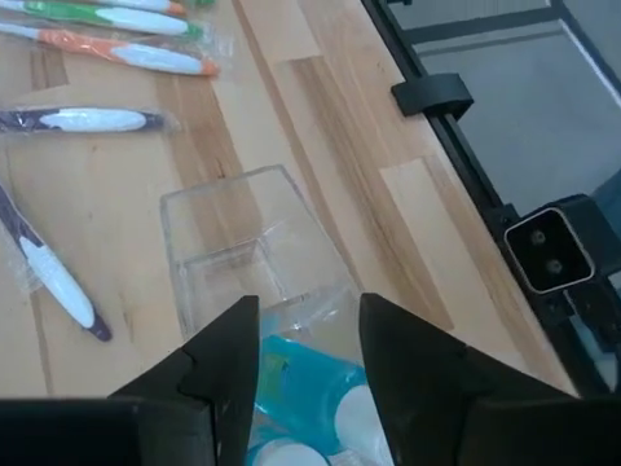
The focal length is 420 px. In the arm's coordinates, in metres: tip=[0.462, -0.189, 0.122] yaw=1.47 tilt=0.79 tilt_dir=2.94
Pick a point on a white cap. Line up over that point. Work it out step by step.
White cap: at (360, 432)
Where the gripper would land: (279, 358)
Offset right in the image ≈ 0.023 m
Offset up in the image ≈ -0.030 m
Image right, in the arm's axes = (cos(yaw), sin(yaw)) = (cos(1.47), sin(1.47)) = (0.101, 0.995)
Image up, in the arm's axes = (-sin(yaw), cos(yaw)) = (-0.995, 0.101)
Move = offset right × image right + offset up × image up = 0.023 × (0.101, 0.995) + (-0.030) × (-0.995, 0.101) = (0.032, 0.020) m
Target = tip + move = (0.462, -0.189) + (0.032, 0.020) = (0.494, -0.169) m
Distance to move = √(0.032² + 0.020²) = 0.038 m
Lined up before the move (within 0.02 m)? 0.038 ≥ 0.02, so no
